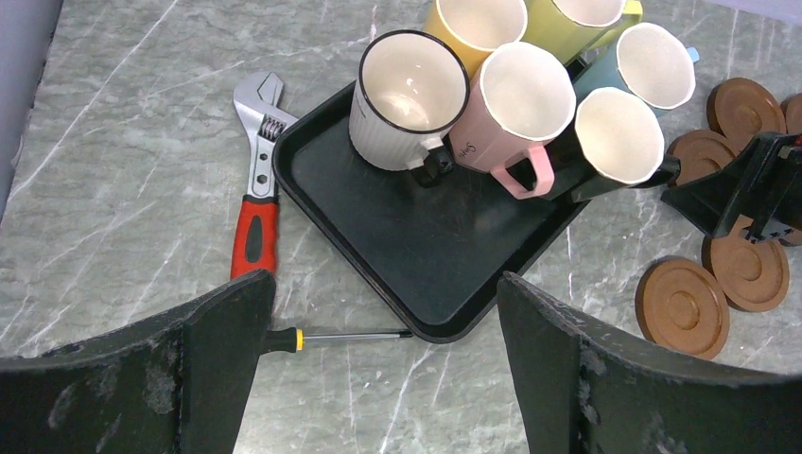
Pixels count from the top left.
Depth-wise, along the approach, the pink cup lies in front of the fingers by 8.2 inches.
Looking down the gripper's axis, the fingertips are behind the screwdriver at pixel column 287, row 340 by 2.1 inches.
The screwdriver at pixel column 287, row 340 lies to the gripper's left.
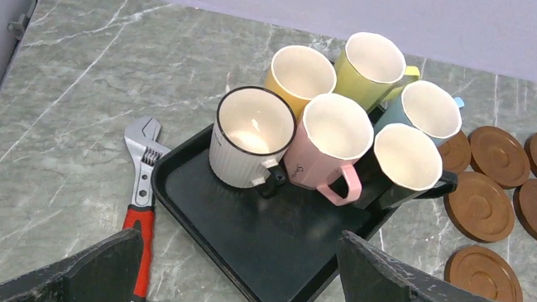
Depth-wise, along the approach, the red-handled wrench lies in front of the fingers by 9.2 inches.
Looking down the gripper's axis, the fingertips are behind the pink cup by 8.6 inches.
The pink cup lies to the gripper's right.
